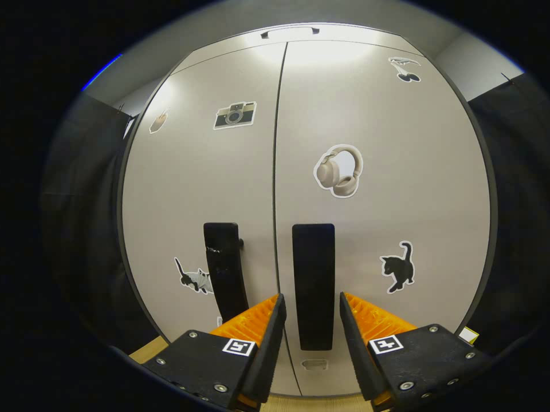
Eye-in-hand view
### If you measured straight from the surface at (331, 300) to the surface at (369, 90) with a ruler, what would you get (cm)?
25.5 centimeters

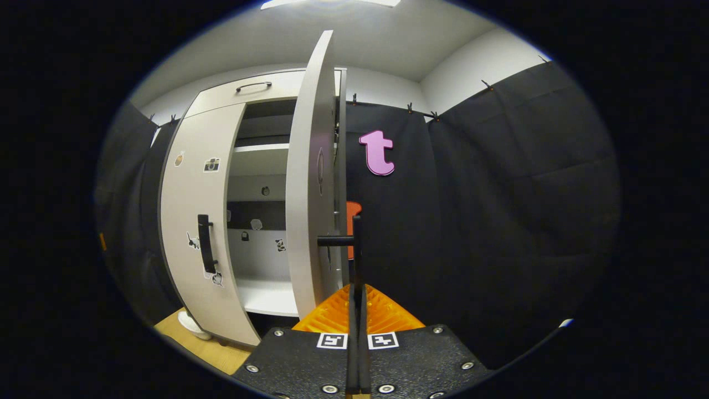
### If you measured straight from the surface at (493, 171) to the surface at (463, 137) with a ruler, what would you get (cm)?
28.3 centimeters

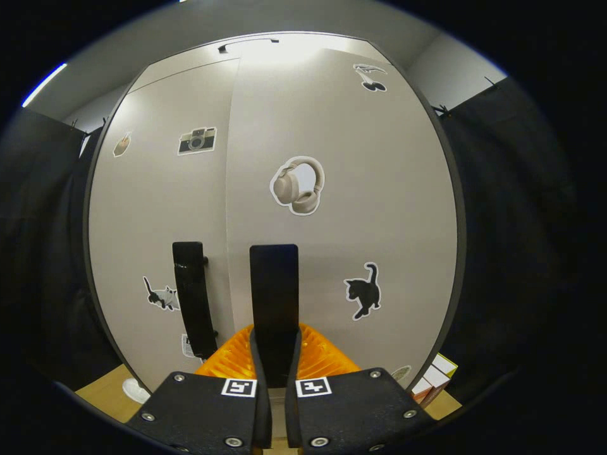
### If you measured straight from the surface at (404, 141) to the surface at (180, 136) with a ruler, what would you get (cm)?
27.2 centimeters

